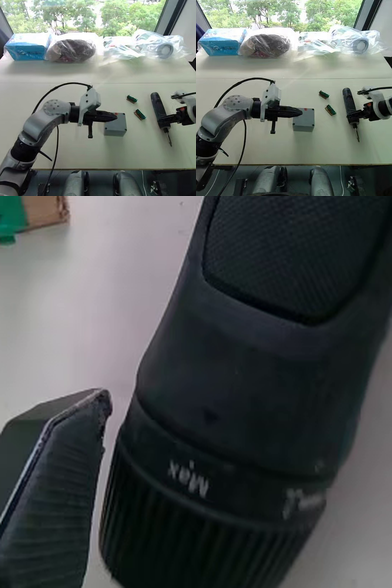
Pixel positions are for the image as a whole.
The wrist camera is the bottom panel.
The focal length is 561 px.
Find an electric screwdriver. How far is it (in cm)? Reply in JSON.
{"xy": [290, 289], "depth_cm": 7.9}
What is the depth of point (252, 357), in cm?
8.2
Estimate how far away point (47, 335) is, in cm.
12.8
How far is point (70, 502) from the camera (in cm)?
8.6
